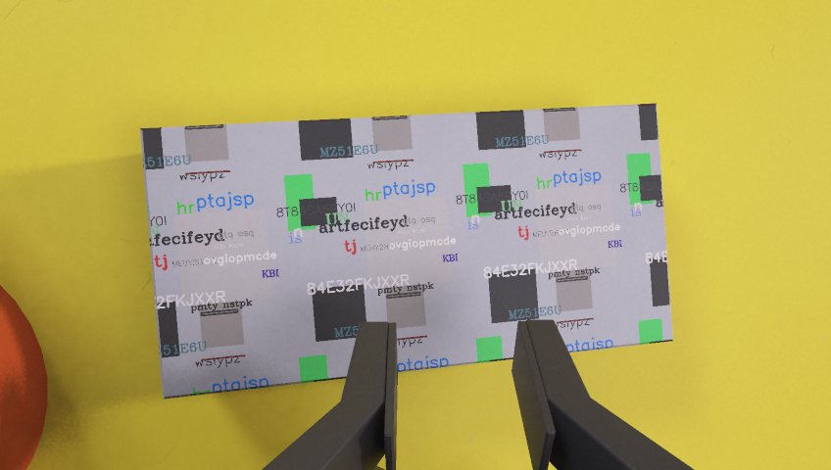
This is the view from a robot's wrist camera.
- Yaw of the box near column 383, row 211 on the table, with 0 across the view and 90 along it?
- 4°
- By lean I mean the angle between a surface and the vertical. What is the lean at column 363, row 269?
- 90°
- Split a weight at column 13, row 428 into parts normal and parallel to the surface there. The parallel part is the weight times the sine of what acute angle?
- 90°
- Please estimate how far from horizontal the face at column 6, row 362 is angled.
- 90°
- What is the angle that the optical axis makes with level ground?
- 82°
